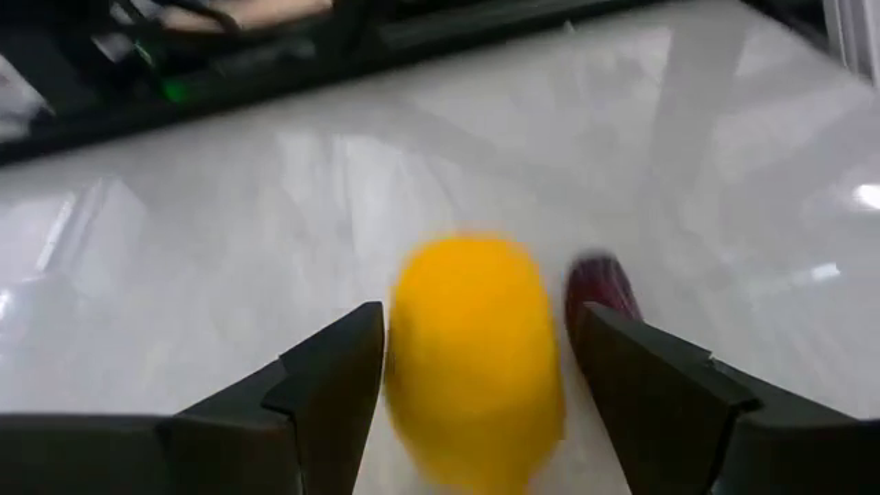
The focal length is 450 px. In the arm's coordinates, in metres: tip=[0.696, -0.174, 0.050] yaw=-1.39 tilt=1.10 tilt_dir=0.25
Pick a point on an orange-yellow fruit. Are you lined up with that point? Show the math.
Orange-yellow fruit: at (475, 360)
Where the gripper would land, going straight down: (485, 329)
Error right in the picture: about -0.003 m
Error up in the picture: about -0.014 m
Picture right, in the arm's axes = (cos(yaw), sin(yaw)) = (cos(-1.39), sin(-1.39)) = (0.180, -0.984)
Picture up, in the arm's axes = (-sin(yaw), cos(yaw)) = (0.984, 0.180)
Move = error right * picture right + error up * picture up = -0.003 * (0.180, -0.984) + (-0.014) * (0.984, 0.180) = (-0.014, 0.000) m
New position = tip + move = (0.696, -0.174) + (-0.014, 0.000) = (0.682, -0.174) m
Length of the move = sqrt((-0.014)^2 + 0.000^2) = 0.014 m
Lined up (within 0.02 m)? 0.014 < 0.02, so yes
